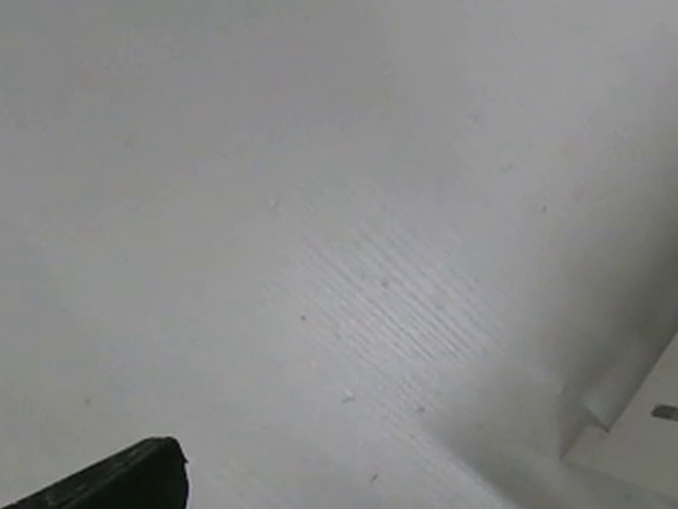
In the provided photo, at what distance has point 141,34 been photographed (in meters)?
0.304

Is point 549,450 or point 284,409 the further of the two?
point 549,450

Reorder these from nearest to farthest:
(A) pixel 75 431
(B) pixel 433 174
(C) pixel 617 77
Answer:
(A) pixel 75 431, (B) pixel 433 174, (C) pixel 617 77

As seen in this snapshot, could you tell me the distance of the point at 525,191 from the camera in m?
0.340

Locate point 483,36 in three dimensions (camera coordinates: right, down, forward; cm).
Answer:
(5.7, -8.3, 33.8)

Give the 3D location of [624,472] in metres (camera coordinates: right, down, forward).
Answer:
(0.106, 0.081, 0.302)

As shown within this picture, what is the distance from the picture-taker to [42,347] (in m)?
0.290

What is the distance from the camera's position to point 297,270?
0.314 metres

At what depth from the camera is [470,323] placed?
33.1 cm

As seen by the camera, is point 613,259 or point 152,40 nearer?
point 152,40

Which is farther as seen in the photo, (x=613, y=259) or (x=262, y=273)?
(x=613, y=259)

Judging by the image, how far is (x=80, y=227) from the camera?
295 millimetres

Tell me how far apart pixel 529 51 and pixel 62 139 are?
17.5 cm

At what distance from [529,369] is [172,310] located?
0.140m

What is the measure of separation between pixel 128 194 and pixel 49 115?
0.033 m

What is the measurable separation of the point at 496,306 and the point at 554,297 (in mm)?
26

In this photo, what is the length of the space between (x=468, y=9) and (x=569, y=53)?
4.6cm

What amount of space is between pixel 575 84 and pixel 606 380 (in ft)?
0.402

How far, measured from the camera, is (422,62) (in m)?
0.331

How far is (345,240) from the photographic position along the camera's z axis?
1.047ft

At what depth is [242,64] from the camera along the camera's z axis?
0.312 m

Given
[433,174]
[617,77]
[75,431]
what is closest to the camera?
[75,431]

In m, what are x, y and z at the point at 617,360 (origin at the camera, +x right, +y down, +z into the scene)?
(0.118, 0.044, 0.349)
